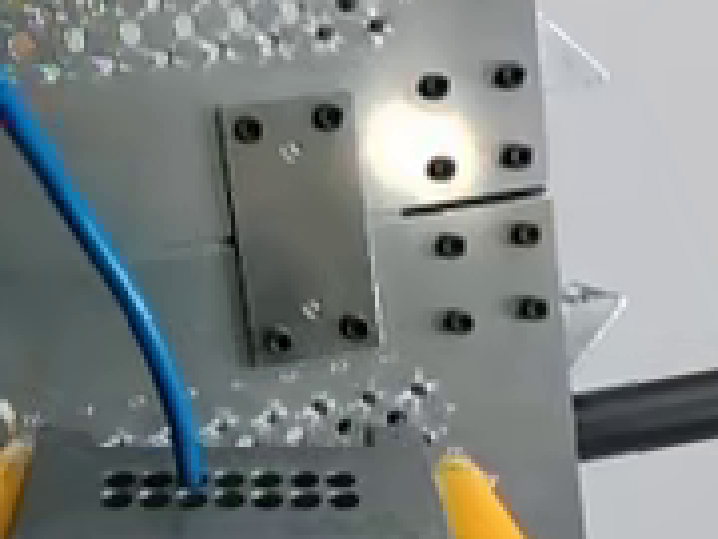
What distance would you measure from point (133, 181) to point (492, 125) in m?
0.138

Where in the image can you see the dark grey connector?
[233, 517]

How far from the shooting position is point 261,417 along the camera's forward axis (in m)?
0.460

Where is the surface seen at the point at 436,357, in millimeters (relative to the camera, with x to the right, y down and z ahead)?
(30, 34, 474)

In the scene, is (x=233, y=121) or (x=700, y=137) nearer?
(x=233, y=121)

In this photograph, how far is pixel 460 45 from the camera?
0.462 meters

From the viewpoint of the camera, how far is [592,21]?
49.8 centimetres

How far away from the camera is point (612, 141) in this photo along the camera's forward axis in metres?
0.509

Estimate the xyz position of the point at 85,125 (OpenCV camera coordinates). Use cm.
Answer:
(-9.9, -5.2, 43.1)

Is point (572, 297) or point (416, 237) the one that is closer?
point (416, 237)

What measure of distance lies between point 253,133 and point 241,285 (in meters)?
0.057

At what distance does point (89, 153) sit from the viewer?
1.418 ft

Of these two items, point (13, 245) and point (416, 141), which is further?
point (416, 141)

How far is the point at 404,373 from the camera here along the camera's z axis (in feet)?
1.548

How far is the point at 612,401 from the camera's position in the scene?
534 mm

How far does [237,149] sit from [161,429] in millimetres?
110

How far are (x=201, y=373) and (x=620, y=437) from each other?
0.190 m

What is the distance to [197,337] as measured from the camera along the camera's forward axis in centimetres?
45.0
